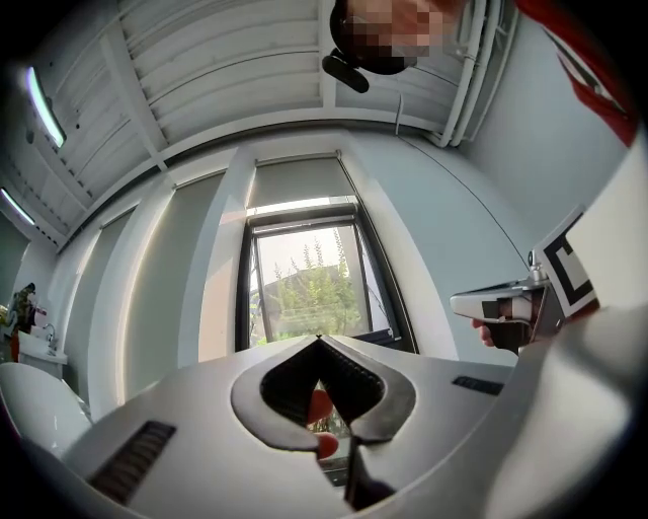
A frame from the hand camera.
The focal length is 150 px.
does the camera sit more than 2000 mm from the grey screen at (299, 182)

No.

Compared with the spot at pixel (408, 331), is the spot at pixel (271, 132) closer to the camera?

No.

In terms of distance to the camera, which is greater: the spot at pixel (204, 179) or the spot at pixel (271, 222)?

Of the spot at pixel (204, 179) and the spot at pixel (271, 222), the camera is farther from the spot at pixel (204, 179).

